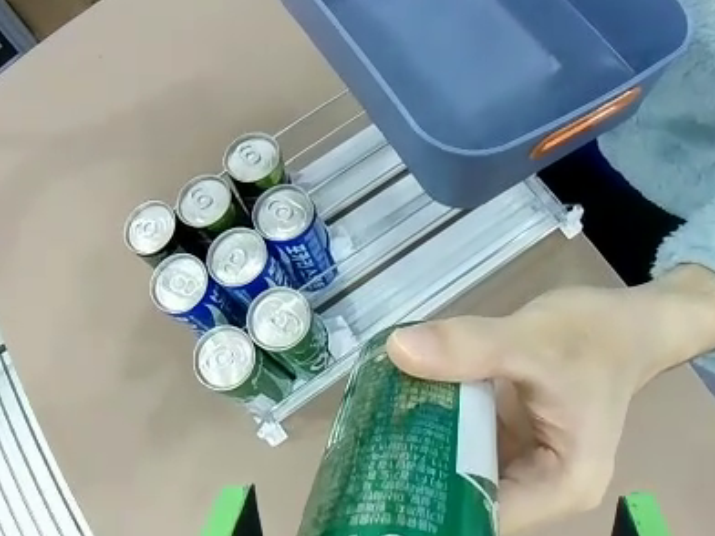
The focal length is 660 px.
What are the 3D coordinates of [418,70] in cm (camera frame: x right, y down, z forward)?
(4.2, -14.3, 45.8)

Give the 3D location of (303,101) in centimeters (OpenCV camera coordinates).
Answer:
(-6.4, -19.4, 74.8)

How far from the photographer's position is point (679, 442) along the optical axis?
0.562 meters

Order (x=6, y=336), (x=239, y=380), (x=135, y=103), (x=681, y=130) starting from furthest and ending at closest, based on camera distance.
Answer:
1. (x=135, y=103)
2. (x=6, y=336)
3. (x=681, y=130)
4. (x=239, y=380)

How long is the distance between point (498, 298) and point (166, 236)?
0.320m

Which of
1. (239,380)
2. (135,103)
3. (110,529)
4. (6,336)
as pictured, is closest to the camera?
(239,380)

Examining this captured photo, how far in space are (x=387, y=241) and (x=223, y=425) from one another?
0.248 m

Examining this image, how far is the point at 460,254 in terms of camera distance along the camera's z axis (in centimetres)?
65.1

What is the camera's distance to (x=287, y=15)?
800 millimetres

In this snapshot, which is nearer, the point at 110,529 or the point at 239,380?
the point at 239,380

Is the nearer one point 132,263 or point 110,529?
point 110,529

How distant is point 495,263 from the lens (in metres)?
0.643

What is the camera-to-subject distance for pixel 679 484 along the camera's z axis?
0.549m

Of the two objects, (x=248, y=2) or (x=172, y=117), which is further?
(x=248, y=2)

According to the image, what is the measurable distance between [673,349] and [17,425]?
83.3 cm

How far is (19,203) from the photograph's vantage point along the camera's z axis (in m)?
0.764

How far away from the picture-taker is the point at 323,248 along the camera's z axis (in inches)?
23.32

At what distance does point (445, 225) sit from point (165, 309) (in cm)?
29.4

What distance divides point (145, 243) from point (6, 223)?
1.052 ft

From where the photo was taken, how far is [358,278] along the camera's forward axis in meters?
0.659

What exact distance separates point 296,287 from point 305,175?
0.140m

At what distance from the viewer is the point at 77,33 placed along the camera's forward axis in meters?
0.850

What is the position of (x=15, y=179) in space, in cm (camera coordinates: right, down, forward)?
(-44.8, -12.1, 77.8)
